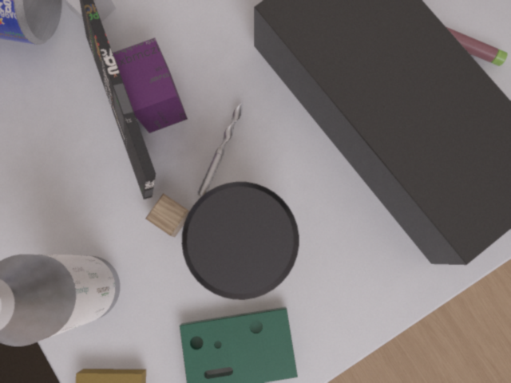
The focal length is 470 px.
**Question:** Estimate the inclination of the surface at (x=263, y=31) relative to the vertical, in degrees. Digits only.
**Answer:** 0

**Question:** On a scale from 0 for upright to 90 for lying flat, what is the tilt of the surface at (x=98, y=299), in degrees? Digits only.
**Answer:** 0

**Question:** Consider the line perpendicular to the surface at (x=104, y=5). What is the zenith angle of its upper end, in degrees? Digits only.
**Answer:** 90

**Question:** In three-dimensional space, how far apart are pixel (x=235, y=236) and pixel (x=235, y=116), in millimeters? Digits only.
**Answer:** 151

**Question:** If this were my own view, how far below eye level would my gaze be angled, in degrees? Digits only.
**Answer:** 82

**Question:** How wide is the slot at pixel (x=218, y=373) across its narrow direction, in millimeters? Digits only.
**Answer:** 6

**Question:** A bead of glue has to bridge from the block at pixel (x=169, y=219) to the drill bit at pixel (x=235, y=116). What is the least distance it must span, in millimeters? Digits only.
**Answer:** 15

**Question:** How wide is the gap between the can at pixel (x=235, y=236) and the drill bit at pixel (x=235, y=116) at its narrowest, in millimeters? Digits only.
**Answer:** 15

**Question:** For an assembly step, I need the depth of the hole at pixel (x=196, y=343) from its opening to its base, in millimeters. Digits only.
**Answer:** 9

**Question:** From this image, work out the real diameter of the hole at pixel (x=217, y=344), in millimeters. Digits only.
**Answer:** 6

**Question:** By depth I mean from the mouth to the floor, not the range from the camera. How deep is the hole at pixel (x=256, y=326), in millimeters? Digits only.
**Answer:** 4

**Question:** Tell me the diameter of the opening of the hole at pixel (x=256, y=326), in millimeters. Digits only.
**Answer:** 11

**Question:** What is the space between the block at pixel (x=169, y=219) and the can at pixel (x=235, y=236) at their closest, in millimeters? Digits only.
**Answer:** 15

